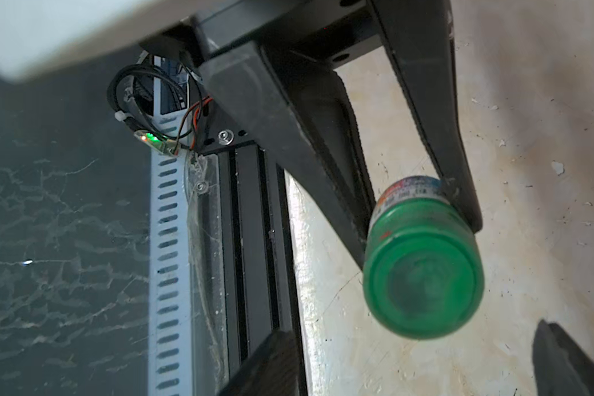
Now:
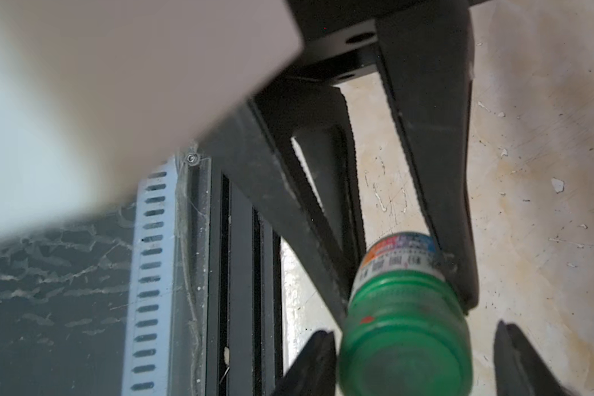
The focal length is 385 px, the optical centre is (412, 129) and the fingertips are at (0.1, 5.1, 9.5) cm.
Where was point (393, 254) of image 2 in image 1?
[402, 191]
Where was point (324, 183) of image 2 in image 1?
[333, 145]
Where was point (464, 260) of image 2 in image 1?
[464, 183]
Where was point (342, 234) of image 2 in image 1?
[354, 187]
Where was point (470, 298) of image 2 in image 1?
[473, 220]
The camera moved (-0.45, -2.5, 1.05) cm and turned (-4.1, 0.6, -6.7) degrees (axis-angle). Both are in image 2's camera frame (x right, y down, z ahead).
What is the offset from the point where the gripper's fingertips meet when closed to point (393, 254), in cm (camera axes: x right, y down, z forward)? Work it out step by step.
In image 1: (402, 191)
Lens distortion: small
Corrected for the turn = (402, 191) rotated by (4.1, -0.6, 6.7) degrees = (393, 161)
Shift in y = 161 − 254 = -93 px
Pixels from centre = 161 − 129 = 32 px
Depth = (focal length × move down − pixels from centre × move ahead) ÷ shift = (385 × (-2.5) − 32 × 1.05) ÷ (-93) = (-962.5 − 33.6) ÷ (-93) = -996.1 ÷ (-93) = 10.7 cm
Right of the camera ≈ -0.5 cm
Down from the camera ≈ 3.2 cm
Offset = (right, down, depth) − fingertips = (-0.5, 3.2, 10.7) − (0.1, 5.1, 9.5) = (-0.6, -1.9, 1.2) cm
Is that point where the fingertips would close? no
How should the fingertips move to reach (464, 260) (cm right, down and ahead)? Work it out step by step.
In image 1: (464, 183)
Lens distortion: small
Corrected for the turn = (464, 183) rotated by (4.1, -0.6, 6.7) degrees = (455, 161)
Shift in y = 161 − 260 = -99 px
Pixels from centre = 161 − 129 = 32 px
Depth = (focal length × move down − pixels from centre × move ahead) ÷ shift = (385 × (-2.5) − 32 × 1.05) ÷ (-99) = (-962.5 − 33.6) ÷ (-99) = -996.1 ÷ (-99) = 10.1 cm
Right of the camera ≈ 1.4 cm
Down from the camera ≈ 3.2 cm
Offset = (right, down, depth) − fingertips = (1.4, 3.2, 10.1) − (0.1, 5.1, 9.5) = (1.3, -1.9, 0.6) cm
Is that point where the fingertips would close? maybe
